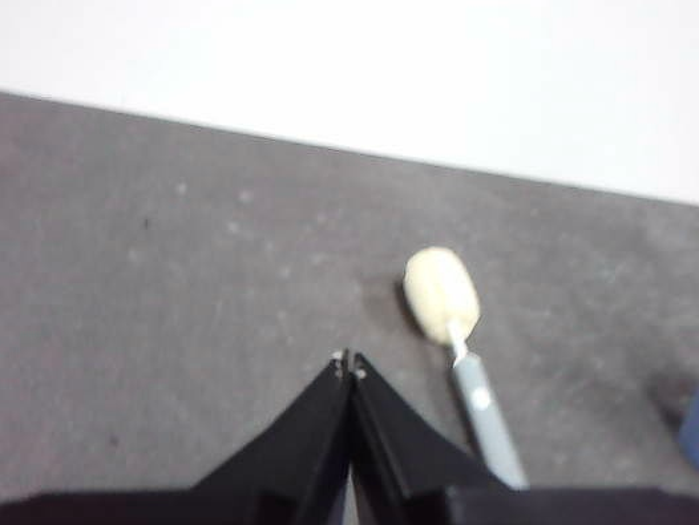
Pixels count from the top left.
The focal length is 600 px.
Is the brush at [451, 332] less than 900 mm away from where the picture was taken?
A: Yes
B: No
A
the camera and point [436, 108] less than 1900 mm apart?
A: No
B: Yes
B
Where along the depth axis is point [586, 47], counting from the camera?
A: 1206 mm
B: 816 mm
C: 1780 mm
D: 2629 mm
B
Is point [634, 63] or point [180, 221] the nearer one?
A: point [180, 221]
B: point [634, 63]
A
